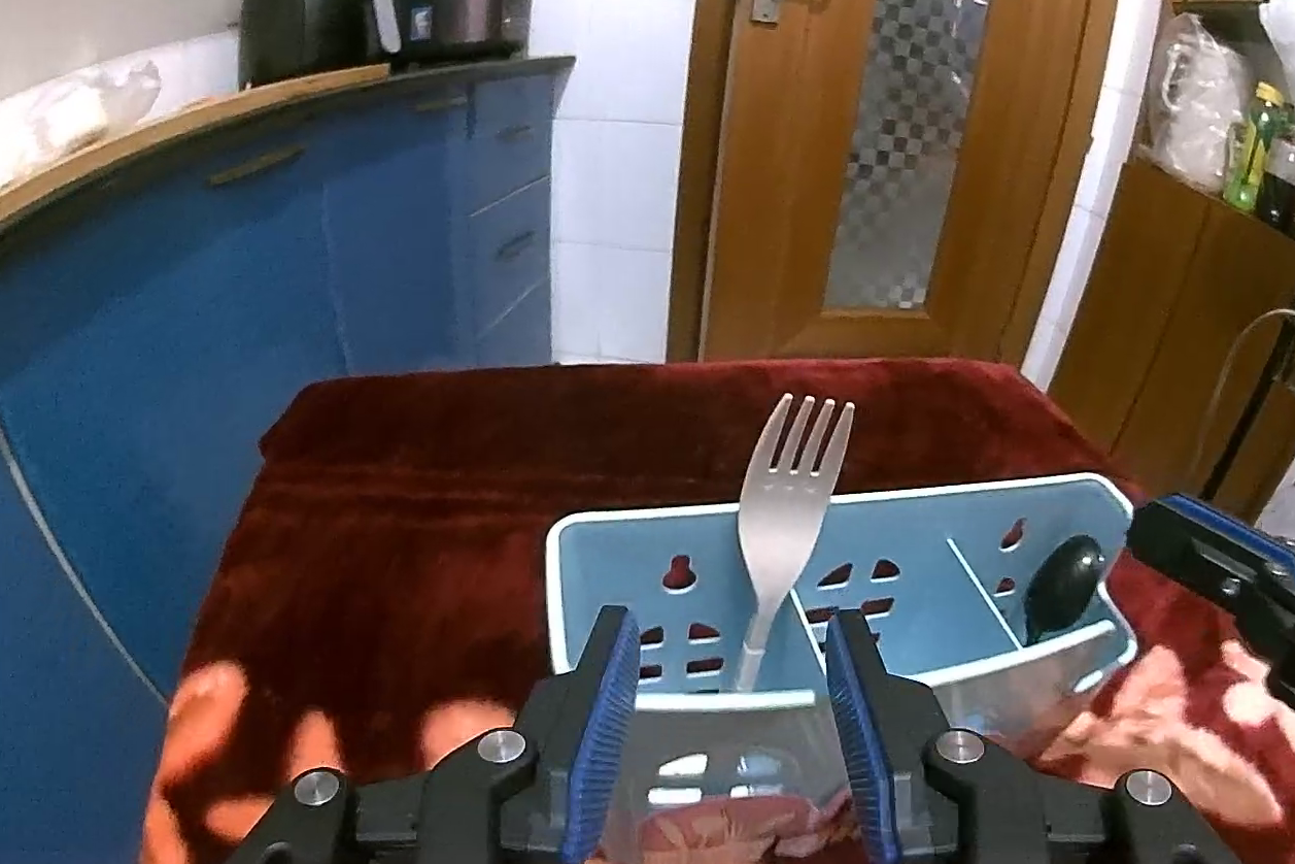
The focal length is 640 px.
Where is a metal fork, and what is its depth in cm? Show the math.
Position in the image: (783, 492)
Edges: (737, 527), (812, 552)
Span in pixels = √((812 − 737)² + (552 − 527)²) = 79 px
True span ≈ 2.3 cm
Distance = focal length × true span ÷ span in pixels = 640 × 2.3 ÷ 79 = 18.6 cm
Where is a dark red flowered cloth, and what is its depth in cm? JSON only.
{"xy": [371, 627], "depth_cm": 24.3}
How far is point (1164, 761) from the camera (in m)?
0.22
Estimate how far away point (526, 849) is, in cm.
6.1
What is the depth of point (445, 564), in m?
0.28
